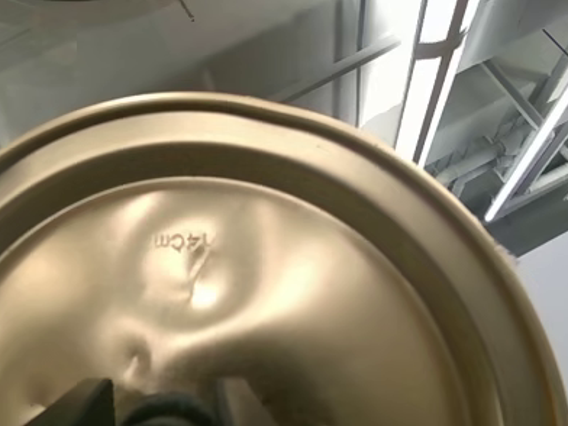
Operator: How far is point <80, 54> from where the picture was taken in cm? Number only.
Robot: 173
Operator: Would you say point <145, 39> sits under 80cm away from the camera? Yes or no?
Robot: No
Operator: Let me check the distance from point <145, 39> to point <290, 54>. Measure in cm. Number only.
Robot: 55
Operator: Determine whether point <316, 36> is located at a distance greater than 130cm from the camera. Yes or no?
Robot: Yes
Operator: What distance is point <290, 54> from the camera at in cm? Number only.
Robot: 209
Operator: I'd like the distance from the camera to point <504, 18>. Measure in cm. Number only.
Robot: 241
